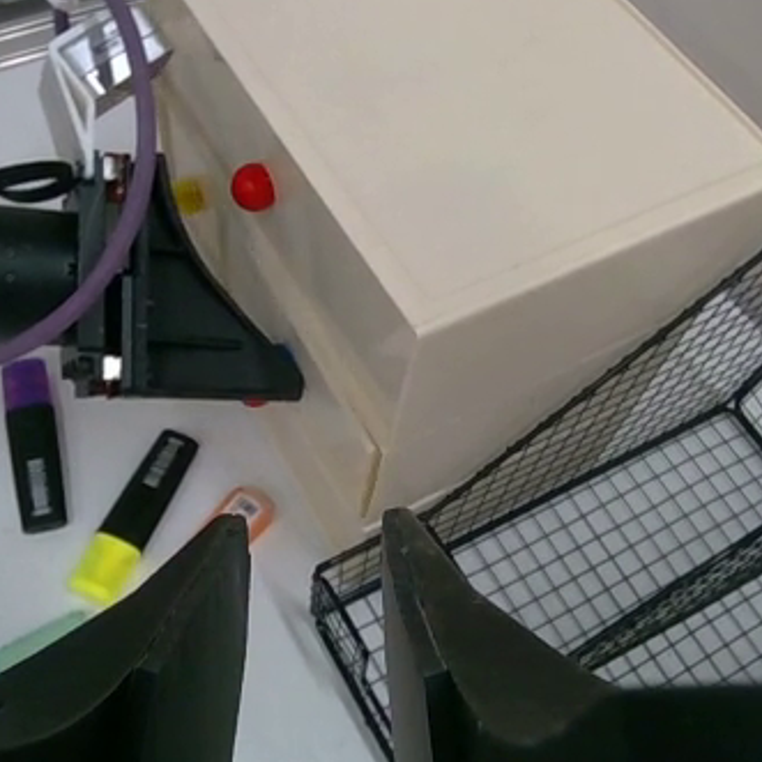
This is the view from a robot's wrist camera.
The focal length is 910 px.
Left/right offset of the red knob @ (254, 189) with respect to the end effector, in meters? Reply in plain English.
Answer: Centering the tool tip on the red knob @ (254, 189) calls for a sideways translation of 0.030 m left.
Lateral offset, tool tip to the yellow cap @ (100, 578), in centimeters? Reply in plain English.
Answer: Compared with the fingertips, the yellow cap @ (100, 578) sits off to the side by 12.2 cm left.
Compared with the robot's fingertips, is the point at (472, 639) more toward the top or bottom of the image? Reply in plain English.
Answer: The point at (472, 639) is closer to the bottom edge than the robot's fingertips.
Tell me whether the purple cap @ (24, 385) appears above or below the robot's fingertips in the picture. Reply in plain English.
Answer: The purple cap @ (24, 385) appears above the robot's fingertips in the picture.
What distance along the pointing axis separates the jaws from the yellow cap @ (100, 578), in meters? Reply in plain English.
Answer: Along the gripper's pointing direction, the yellow cap @ (100, 578) lies ahead of the fingertips by 0.156 m.
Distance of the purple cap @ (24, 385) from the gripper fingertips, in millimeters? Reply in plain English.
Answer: The purple cap @ (24, 385) is located 414 mm from the end effector's fingertips.
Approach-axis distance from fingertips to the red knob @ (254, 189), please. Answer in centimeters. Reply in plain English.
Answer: The forward offset of the red knob @ (254, 189) from the gripper's fingertips along the gripper's pointing direction is 21.6 cm.
